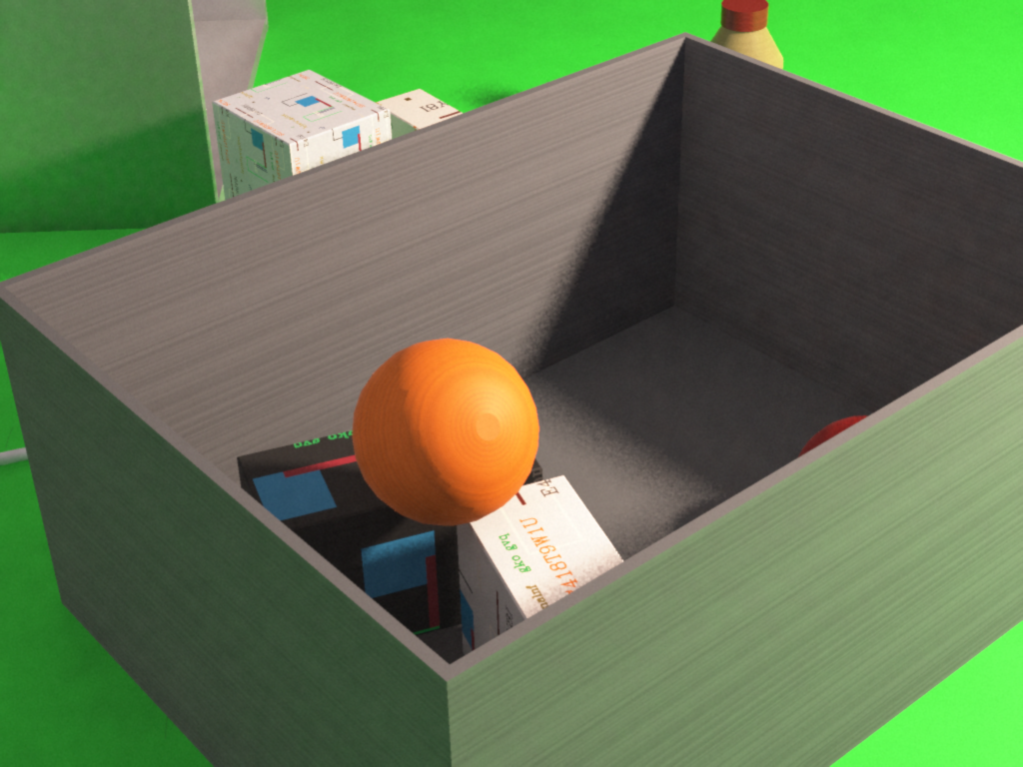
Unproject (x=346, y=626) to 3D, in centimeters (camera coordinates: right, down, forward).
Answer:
(-5.1, 7.6, 50.1)

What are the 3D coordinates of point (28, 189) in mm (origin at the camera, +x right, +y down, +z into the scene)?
(-310, -125, 1032)

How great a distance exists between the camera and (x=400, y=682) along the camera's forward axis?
0.485 meters

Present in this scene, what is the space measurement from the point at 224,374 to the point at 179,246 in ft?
0.241

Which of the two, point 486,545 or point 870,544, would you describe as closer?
point 870,544

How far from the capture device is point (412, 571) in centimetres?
69.7

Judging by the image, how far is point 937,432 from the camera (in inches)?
23.35

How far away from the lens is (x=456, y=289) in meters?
0.824

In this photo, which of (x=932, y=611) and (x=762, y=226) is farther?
(x=762, y=226)

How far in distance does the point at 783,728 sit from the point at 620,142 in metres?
0.361

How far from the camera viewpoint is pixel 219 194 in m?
1.064

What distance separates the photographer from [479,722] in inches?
18.86

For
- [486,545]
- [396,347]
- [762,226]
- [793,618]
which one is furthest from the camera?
[762,226]

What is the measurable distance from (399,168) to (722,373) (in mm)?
233

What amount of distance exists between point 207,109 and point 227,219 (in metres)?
0.494

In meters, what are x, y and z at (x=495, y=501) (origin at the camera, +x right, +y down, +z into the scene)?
(-0.006, 0.046, 0.624)

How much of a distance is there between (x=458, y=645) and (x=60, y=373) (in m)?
0.213

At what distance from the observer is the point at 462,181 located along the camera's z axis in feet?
2.607

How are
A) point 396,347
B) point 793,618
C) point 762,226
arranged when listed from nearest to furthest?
1. point 793,618
2. point 396,347
3. point 762,226

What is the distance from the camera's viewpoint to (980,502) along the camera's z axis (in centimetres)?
64.3

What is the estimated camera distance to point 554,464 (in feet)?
2.700

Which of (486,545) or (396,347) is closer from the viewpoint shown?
(486,545)

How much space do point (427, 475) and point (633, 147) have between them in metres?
0.322
